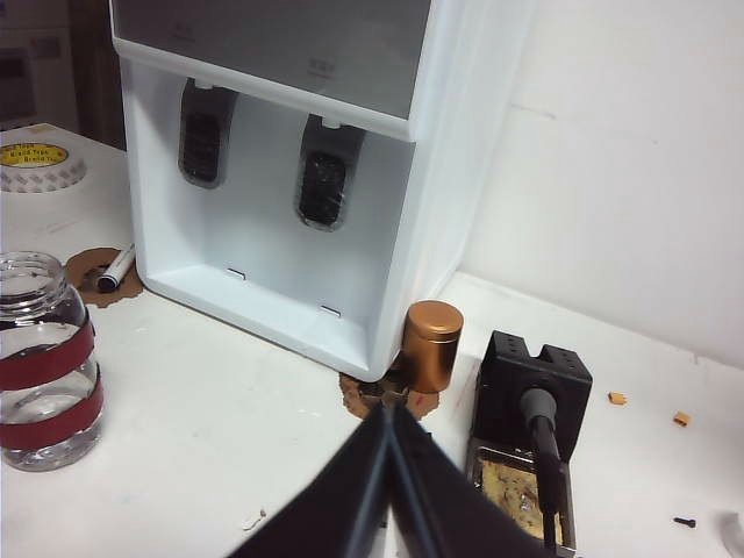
Operator: For my lab report, what is the width of the copper cylinder?
A) 1.0 inches B) 0.6 inches C) 0.4 inches D) 1.7 inches
Robot: D
Operator: What would a ruler say the copper cylinder is, lengthwise?
A) 2.0 inches B) 3.0 inches
Robot: B
Operator: How far away from the viewer does the baffle sit?
A) 5.9 inches B) 3.7 inches C) 14.6 inches D) 9.3 inches
Robot: C
Operator: What distance separates the copper cylinder from the camera?
A) 10.3 inches B) 16.5 inches C) 6.4 inches
Robot: B
